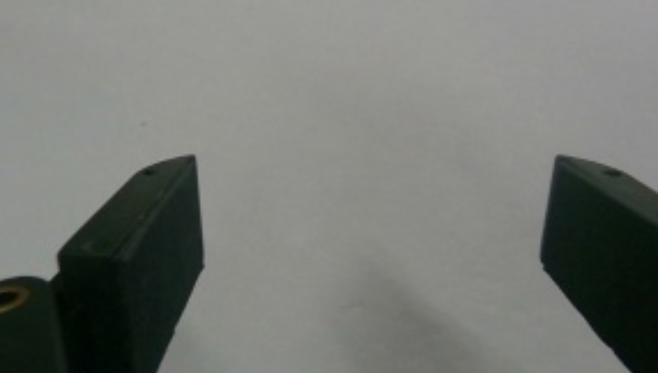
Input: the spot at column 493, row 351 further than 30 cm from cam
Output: No.
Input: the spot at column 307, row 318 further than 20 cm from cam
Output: No.
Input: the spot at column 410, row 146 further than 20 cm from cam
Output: No.
